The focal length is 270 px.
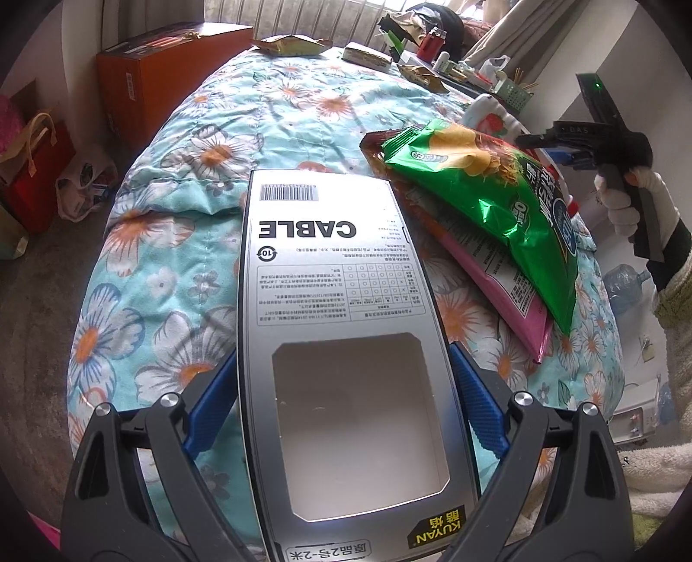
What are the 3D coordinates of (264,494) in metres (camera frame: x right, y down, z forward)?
(-0.026, 0.068, 0.058)

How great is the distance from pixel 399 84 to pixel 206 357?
1.190ft

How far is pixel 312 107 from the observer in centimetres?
20.5

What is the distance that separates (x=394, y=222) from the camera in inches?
4.95

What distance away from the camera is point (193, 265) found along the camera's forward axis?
122 millimetres

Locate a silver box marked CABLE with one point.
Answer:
[329,260]

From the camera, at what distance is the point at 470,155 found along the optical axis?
0.163m

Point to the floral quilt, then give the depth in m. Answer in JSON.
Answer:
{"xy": [260, 121], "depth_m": 0.177}

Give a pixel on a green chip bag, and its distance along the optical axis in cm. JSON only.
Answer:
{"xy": [498, 190], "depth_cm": 16.1}

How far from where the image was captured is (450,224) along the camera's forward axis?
0.181 m

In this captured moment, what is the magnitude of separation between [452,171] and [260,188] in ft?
0.390

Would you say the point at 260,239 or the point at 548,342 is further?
the point at 548,342

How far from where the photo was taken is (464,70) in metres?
0.867

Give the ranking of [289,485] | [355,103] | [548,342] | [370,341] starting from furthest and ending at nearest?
[355,103], [548,342], [370,341], [289,485]

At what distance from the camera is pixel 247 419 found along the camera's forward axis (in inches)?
2.87

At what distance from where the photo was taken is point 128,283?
0.104 metres

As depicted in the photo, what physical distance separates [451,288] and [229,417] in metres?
0.146

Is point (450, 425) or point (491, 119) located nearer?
point (450, 425)

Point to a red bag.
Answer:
(39, 173)

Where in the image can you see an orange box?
(143, 74)

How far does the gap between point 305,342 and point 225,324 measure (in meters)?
0.048

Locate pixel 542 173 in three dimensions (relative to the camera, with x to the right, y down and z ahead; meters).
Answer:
(0.180, -0.094, 0.184)

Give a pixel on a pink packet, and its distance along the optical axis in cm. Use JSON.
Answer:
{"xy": [498, 277], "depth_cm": 15.9}
